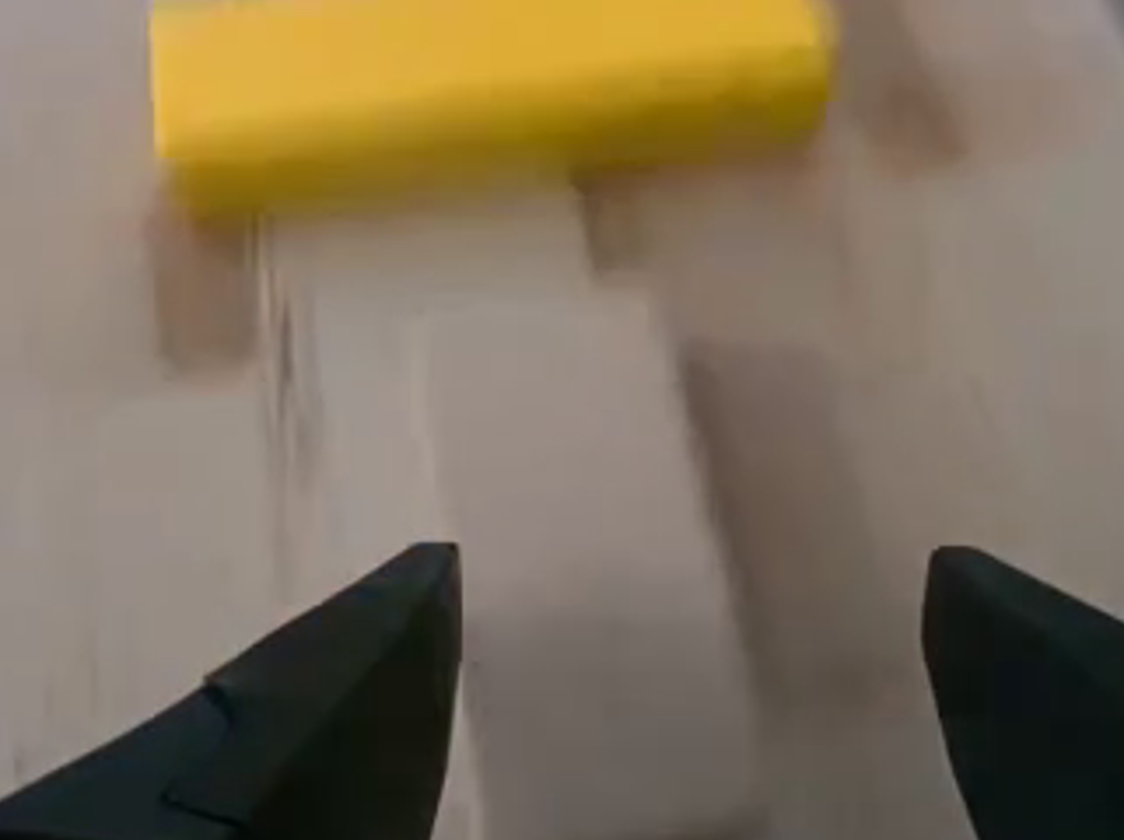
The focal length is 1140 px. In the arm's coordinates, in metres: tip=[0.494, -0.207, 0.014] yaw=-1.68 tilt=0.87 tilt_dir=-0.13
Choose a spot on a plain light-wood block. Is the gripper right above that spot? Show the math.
Plain light-wood block: at (607, 680)
Going straight down, the gripper lands at: (707, 628)
Error right in the image ≈ -0.010 m
Error up in the image ≈ -0.005 m
Image right, in the arm's axes = (cos(yaw), sin(yaw)) = (cos(-1.68), sin(-1.68)) = (-0.109, -0.994)
Image up, in the arm's axes = (-sin(yaw), cos(yaw)) = (0.994, -0.109)
Move = error right × image right + error up × image up = -0.010 × (-0.109, -0.994) + (-0.005) × (0.994, -0.109) = (-0.004, 0.010) m
New position = tip + move = (0.494, -0.207) + (-0.004, 0.010) = (0.490, -0.197) m
Length of the move = √((-0.004)² + 0.010²) = 0.011 m
Lined up (within 0.02 m)? 0.011 < 0.02, so yes
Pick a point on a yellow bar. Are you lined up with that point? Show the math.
Yellow bar: at (590, 47)
Going straight down, the gripper lands at: (707, 628)
Error right in the image ≈ -0.013 m
Error up in the image ≈ 0.081 m
Image right, in the arm's axes = (cos(yaw), sin(yaw)) = (cos(-1.68), sin(-1.68)) = (-0.109, -0.994)
Image up, in the arm's axes = (-sin(yaw), cos(yaw)) = (0.994, -0.109)
Move = error right × image right + error up × image up = -0.013 × (-0.109, -0.994) + 0.081 × (0.994, -0.109) = (0.082, 0.004) m
New position = tip + move = (0.494, -0.207) + (0.082, 0.004) = (0.576, -0.203) m
Length of the move = √(0.082² + 0.004²) = 0.082 m
Lined up (within 0.02 m)? 0.082 ≥ 0.02, so no
